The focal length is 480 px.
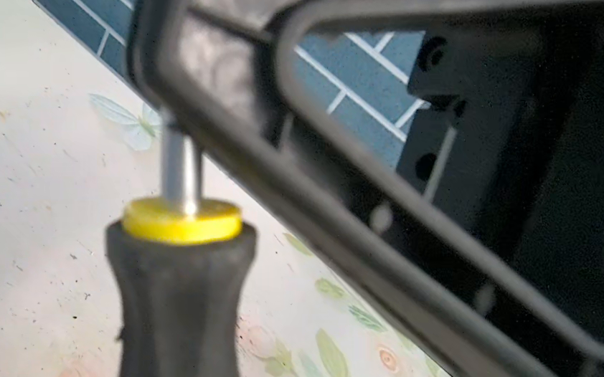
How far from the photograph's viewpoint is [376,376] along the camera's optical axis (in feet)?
1.483

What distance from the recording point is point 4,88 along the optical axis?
37.8 cm

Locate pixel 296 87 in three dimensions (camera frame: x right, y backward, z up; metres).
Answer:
(-0.001, -0.054, 0.010)

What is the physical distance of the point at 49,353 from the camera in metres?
0.252

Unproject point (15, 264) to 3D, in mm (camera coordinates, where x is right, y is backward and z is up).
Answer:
(-183, -273, -46)

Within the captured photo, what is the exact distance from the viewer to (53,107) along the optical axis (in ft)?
1.325

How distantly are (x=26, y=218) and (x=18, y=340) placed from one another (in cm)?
9.1

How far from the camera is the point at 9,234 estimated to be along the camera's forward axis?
0.936 feet

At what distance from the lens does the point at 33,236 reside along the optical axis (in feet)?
0.977

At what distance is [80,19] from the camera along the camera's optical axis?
569mm

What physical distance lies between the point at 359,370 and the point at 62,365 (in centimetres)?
27.0

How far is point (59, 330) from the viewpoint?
0.265m

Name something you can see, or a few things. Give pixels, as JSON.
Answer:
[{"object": "black-handled screwdriver", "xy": [179, 360]}]
